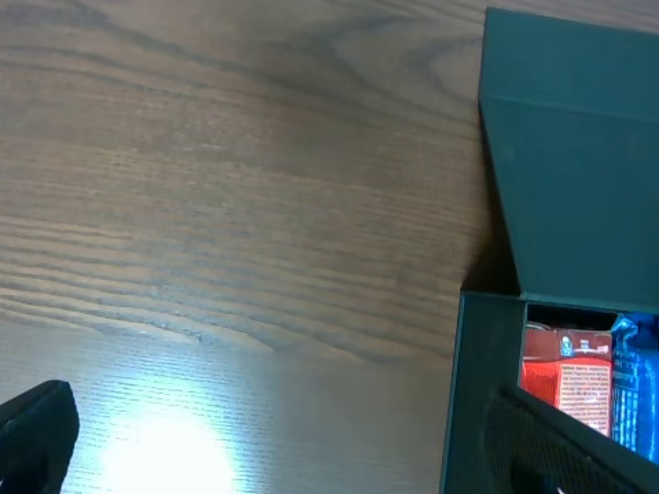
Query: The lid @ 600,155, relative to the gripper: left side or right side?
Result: right
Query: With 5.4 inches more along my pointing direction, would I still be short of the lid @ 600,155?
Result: yes
